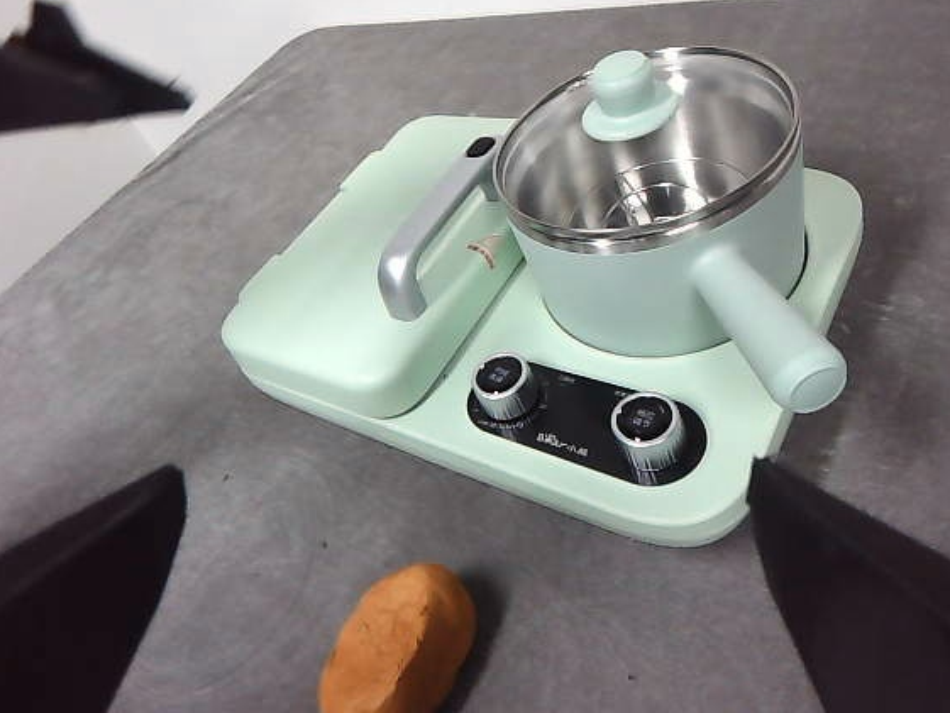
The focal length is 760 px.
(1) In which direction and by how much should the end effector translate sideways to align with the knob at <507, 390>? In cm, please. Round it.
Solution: It's 2 centimeters right.
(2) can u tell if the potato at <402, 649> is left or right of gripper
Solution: The potato at <402, 649>? left.
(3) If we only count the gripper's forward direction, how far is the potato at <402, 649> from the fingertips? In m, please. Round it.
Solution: About 0.17 meters.
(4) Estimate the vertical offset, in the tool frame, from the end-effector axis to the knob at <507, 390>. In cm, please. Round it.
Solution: Shift 12 centimeters down.
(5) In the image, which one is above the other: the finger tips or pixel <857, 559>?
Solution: In the image, the finger tips are above pixel <857, 559>.
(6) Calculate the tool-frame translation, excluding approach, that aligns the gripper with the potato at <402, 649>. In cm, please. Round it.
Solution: It's 3 centimeters left and 21 centimeters down.
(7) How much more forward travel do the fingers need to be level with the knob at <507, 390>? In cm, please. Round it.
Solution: Around 26 centimeters to go.
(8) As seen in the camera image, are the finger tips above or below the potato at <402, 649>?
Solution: The finger tips appear above the potato at <402, 649> in the camera image.
